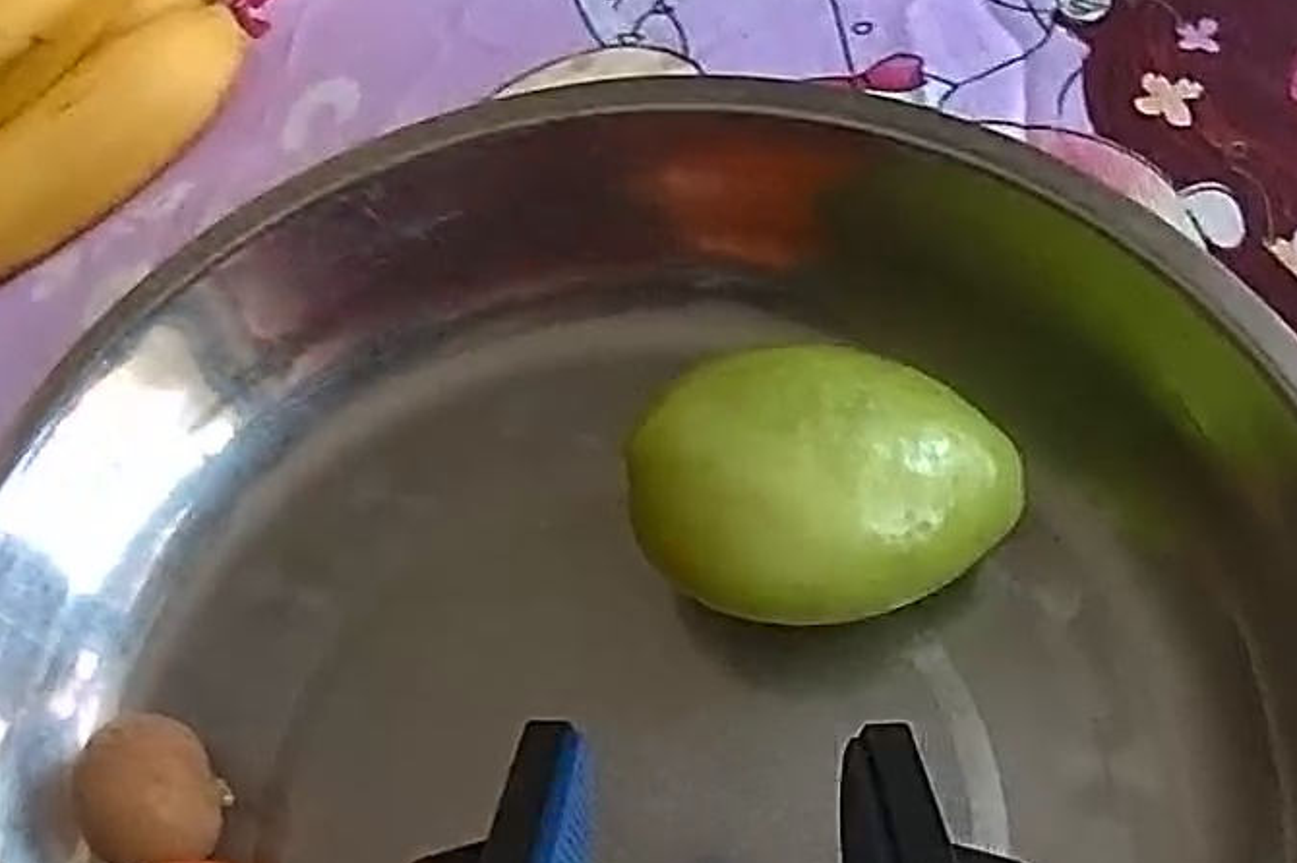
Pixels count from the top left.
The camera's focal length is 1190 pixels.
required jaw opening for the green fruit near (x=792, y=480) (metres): 0.038
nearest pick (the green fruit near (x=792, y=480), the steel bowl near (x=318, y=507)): green fruit
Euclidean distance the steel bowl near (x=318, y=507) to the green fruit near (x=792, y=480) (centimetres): 9.3
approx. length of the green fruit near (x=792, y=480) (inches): 2.1
